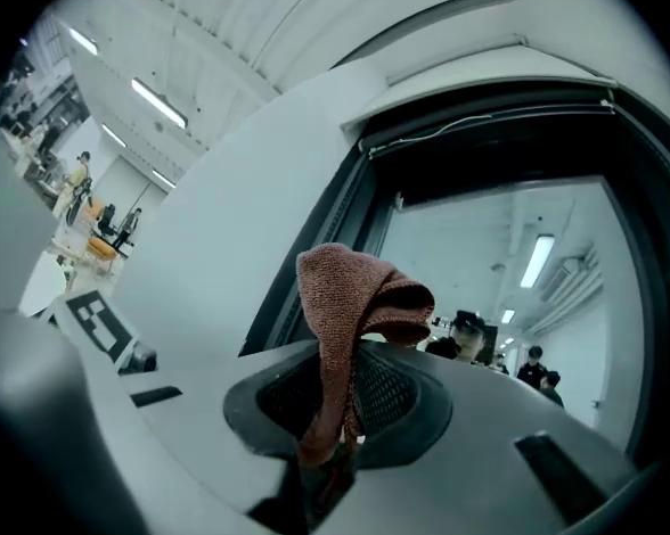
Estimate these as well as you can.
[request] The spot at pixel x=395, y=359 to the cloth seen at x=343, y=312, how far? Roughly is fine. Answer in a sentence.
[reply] The distance from the spot at pixel x=395, y=359 to the cloth seen at x=343, y=312 is 3 centimeters.
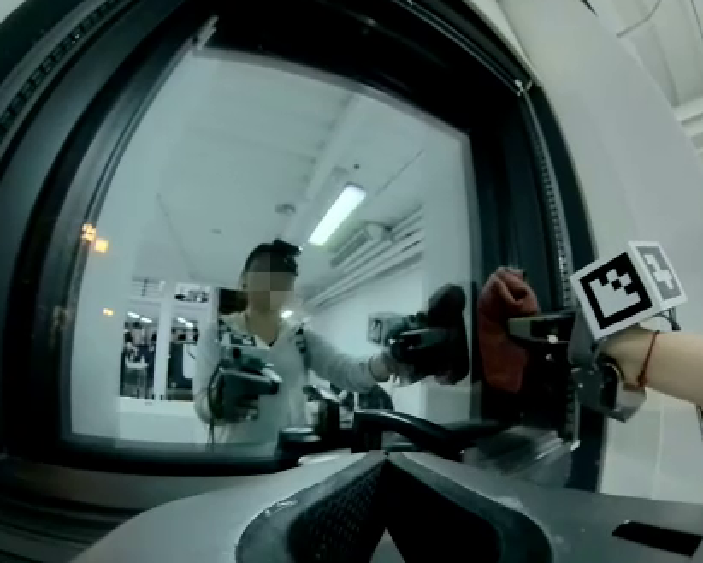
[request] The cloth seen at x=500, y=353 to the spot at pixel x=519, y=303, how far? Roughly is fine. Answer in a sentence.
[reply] The distance from the cloth seen at x=500, y=353 to the spot at pixel x=519, y=303 is 7 centimeters.
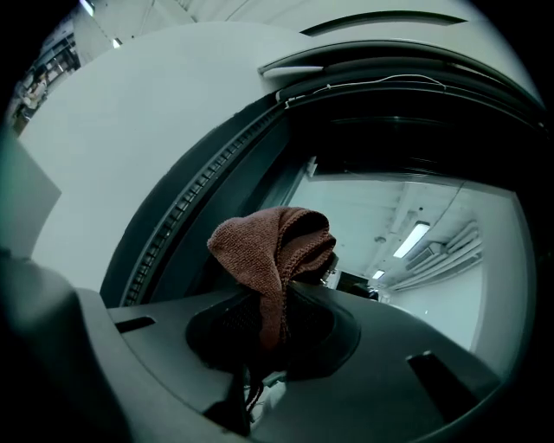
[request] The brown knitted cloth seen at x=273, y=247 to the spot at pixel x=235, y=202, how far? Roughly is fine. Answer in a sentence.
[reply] The distance from the brown knitted cloth seen at x=273, y=247 to the spot at pixel x=235, y=202 is 16 centimeters.
